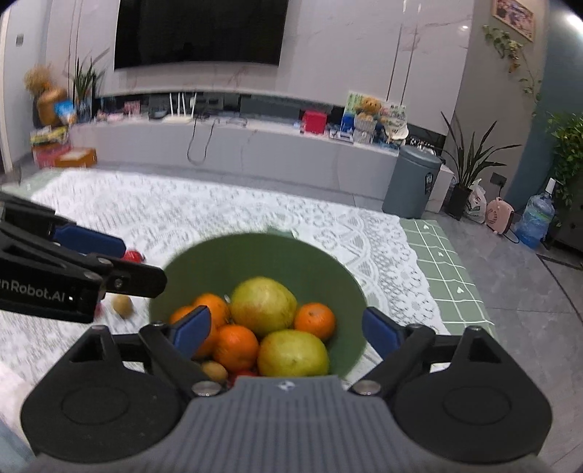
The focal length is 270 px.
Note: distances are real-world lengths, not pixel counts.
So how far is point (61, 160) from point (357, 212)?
2.07 meters
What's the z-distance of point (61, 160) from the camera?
1.41 meters
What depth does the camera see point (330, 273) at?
0.29 meters
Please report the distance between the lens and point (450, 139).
1.54 meters
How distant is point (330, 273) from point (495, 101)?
2.04 meters
